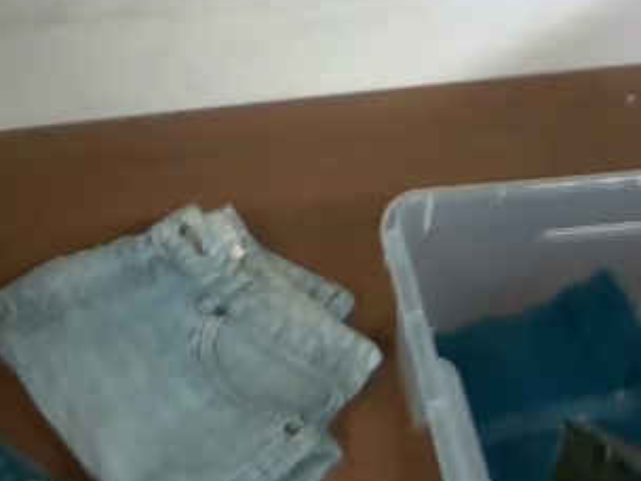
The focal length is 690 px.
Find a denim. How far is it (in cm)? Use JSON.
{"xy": [188, 357], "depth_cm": 46.9}
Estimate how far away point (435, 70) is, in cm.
67.8
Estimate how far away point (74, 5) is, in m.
0.617
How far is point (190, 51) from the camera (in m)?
0.654
